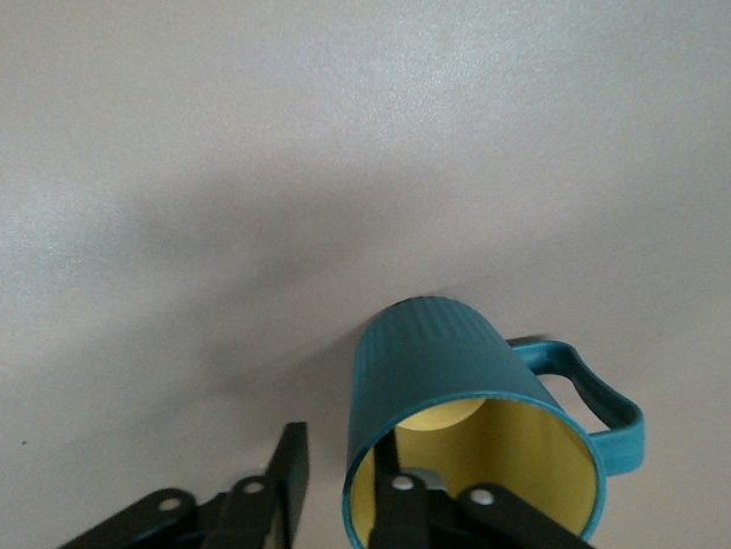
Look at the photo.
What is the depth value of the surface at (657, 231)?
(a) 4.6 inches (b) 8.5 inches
b

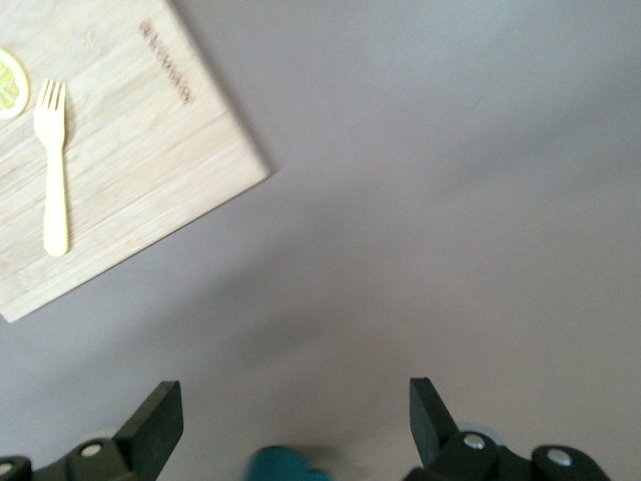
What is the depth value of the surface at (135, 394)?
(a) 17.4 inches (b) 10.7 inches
a

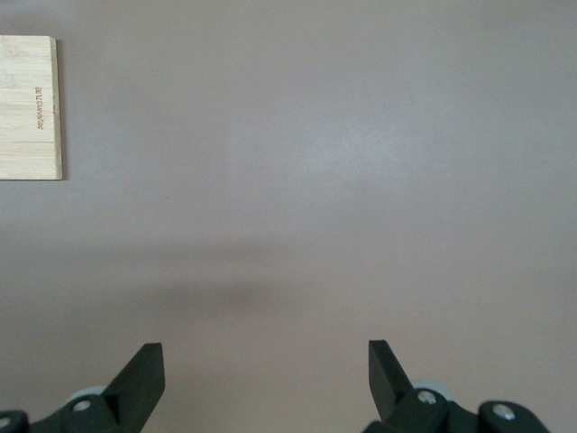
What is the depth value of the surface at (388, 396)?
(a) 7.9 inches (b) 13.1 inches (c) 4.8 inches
c

